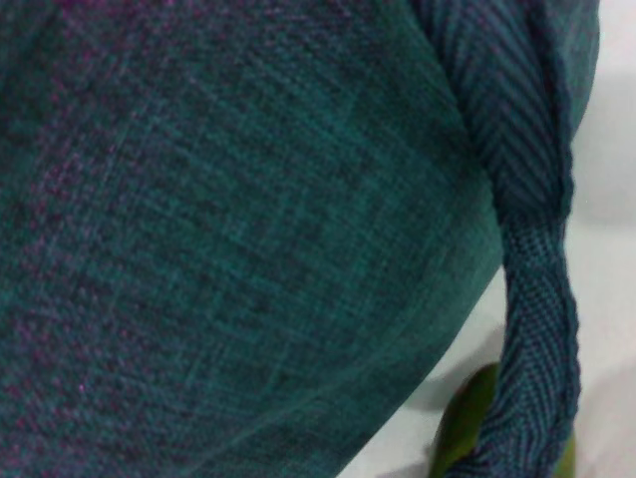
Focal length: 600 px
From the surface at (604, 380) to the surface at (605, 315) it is 2.5 cm.
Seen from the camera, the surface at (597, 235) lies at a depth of 22.5 cm.
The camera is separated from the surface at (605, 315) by 22.6 cm.
